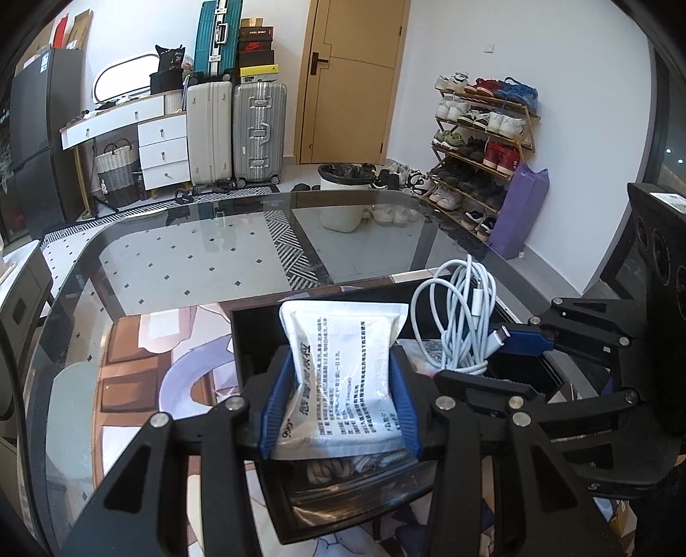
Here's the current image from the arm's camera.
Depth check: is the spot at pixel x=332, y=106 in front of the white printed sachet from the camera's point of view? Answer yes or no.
No.
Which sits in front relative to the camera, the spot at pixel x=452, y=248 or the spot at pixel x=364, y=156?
The spot at pixel x=452, y=248 is closest.
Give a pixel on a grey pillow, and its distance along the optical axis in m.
I'd need a view that shows the grey pillow, and this one doesn't.
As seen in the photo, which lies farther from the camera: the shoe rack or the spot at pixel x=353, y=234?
The shoe rack is the more distant one.
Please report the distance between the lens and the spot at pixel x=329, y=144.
Approximately 2.164 m.
